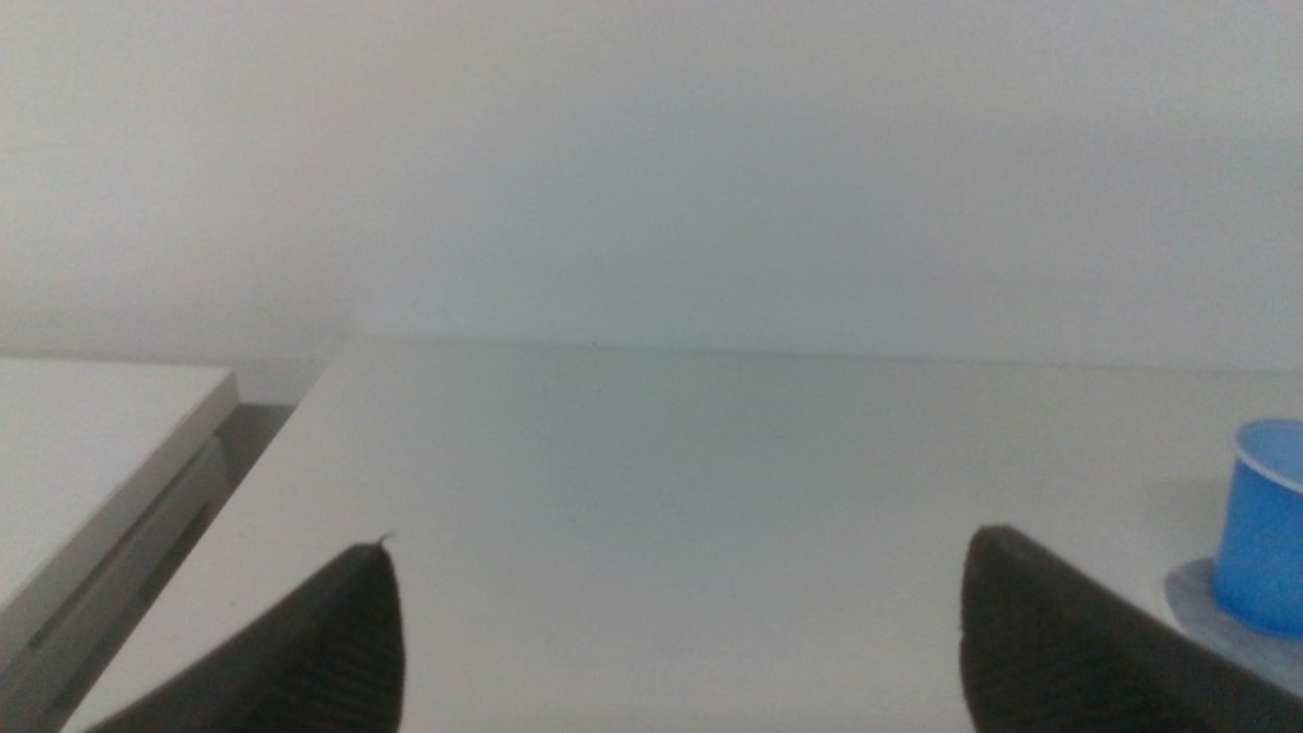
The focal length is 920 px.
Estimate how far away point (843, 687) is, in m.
0.364
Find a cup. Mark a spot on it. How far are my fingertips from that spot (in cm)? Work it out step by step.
Where the fingertips would meet: pixel (690, 592), depth ~ 11.9 cm
Cup: pixel (1259, 558), depth ~ 38.1 cm
Ahead = object depth - fingertip depth = 38.1 - 11.9 = 26.2 cm
Right of the fingertips ~ 24.3 cm
Down from the fingertips ~ 4.9 cm
Straight-line distance = sqrt(ahead**2 + right**2 + down**2) = sqrt(26.2**2 + 24.3**2 + 4.9**2) = 36.1 cm
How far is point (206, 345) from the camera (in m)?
0.654
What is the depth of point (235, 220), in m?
0.613
